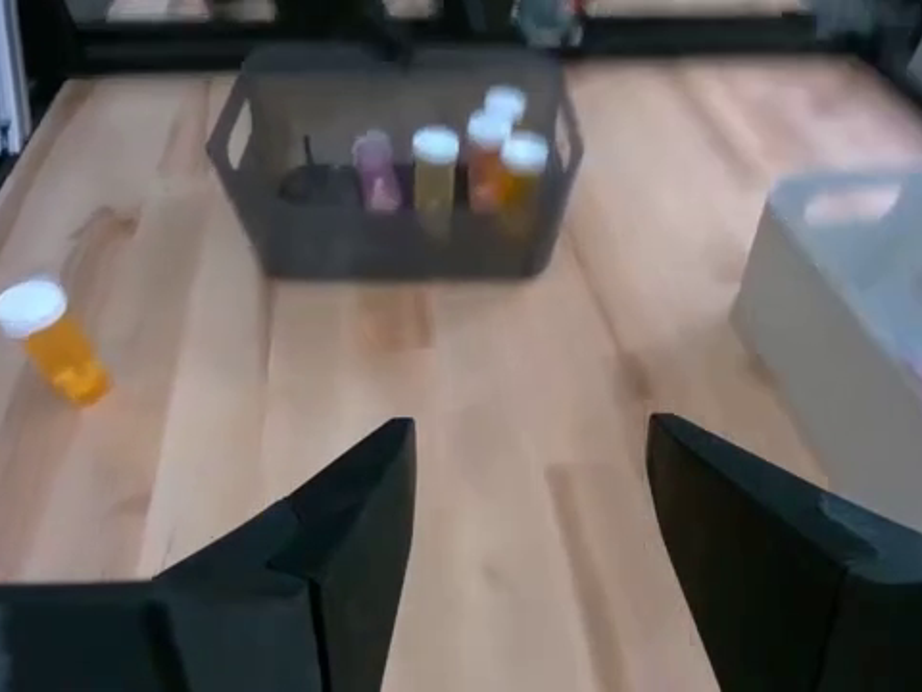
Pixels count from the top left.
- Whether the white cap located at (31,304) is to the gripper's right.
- Nope.
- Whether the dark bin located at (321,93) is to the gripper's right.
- Nope.
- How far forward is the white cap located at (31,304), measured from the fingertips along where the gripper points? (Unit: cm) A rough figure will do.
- 16 cm.
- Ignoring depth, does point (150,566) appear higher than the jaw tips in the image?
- Nope.
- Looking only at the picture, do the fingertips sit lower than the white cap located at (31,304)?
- Yep.
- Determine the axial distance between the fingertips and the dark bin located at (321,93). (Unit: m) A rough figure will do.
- 0.33 m.
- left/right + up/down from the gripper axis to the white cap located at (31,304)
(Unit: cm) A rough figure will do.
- Left 21 cm, down 2 cm.
